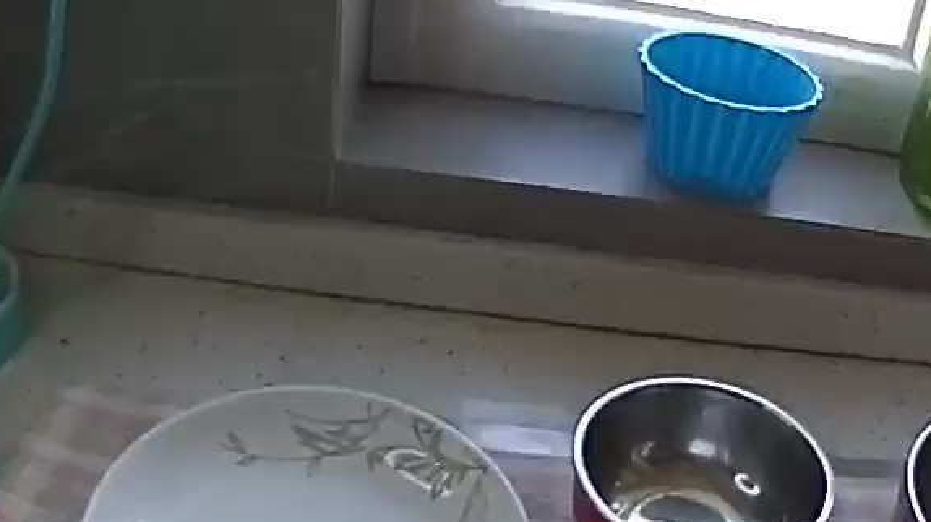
Input: If the robot was trying to centre the blue cup, did its aim overshoot to the right?
Options: yes | no
Output: no
Input: To slide the blue cup to the nearest side edge of the photo, which way should it move, right or left?
Options: right | left
Output: right
